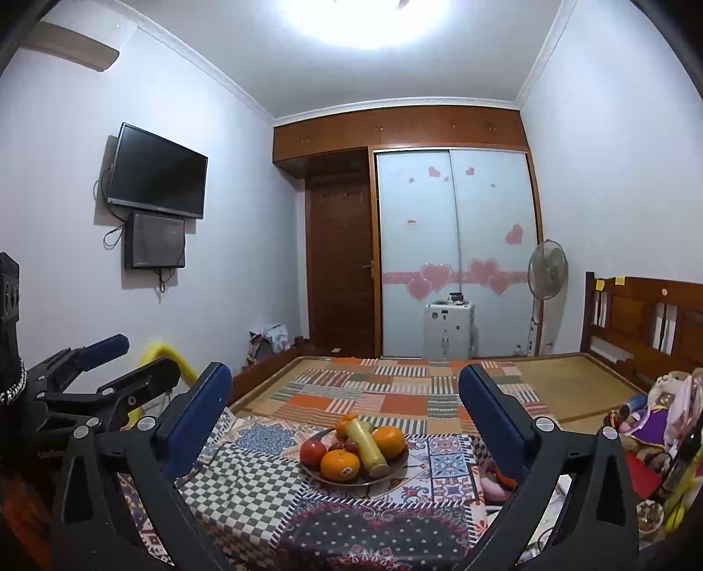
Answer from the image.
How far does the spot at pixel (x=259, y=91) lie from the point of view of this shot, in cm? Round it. about 188 centimeters
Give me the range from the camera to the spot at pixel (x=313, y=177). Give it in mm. about 3086 millimeters
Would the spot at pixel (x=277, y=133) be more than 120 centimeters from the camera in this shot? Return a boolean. true
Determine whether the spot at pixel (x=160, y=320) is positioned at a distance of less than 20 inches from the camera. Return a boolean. false
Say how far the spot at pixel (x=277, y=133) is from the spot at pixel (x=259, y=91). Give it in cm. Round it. about 63 centimeters
